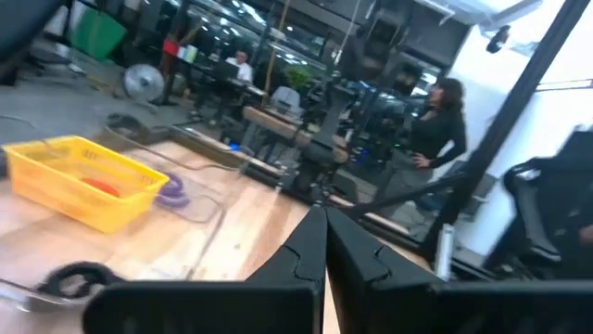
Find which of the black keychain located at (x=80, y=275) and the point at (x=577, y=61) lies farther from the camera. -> My answer is the point at (x=577, y=61).
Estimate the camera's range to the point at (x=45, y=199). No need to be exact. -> The point at (x=45, y=199) sits about 35 centimeters away.
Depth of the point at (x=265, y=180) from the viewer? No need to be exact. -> Somewhere near 78 centimeters.
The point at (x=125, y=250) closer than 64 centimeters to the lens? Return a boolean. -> True
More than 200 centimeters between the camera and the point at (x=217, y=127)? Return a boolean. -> True
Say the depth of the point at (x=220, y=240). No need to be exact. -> Roughly 46 centimeters.
